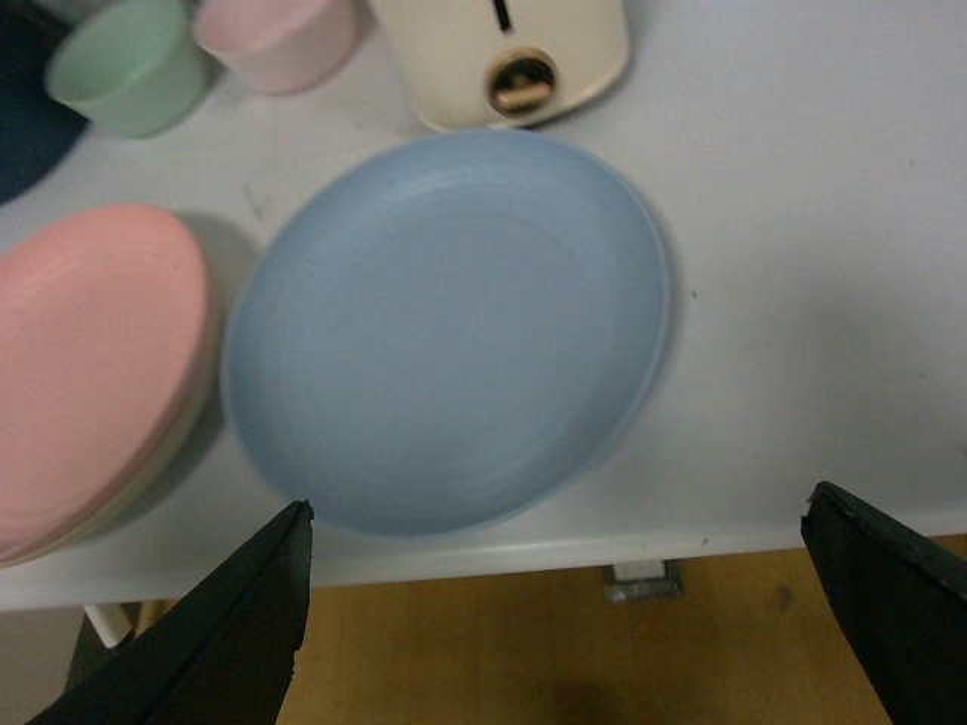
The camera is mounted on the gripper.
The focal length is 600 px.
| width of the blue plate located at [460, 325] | 21.9cm |
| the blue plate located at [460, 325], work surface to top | 2.4cm |
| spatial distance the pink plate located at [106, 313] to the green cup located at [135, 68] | 24.4cm |
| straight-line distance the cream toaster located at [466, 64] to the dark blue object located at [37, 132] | 37.7cm |
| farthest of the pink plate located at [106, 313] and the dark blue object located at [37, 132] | The dark blue object |
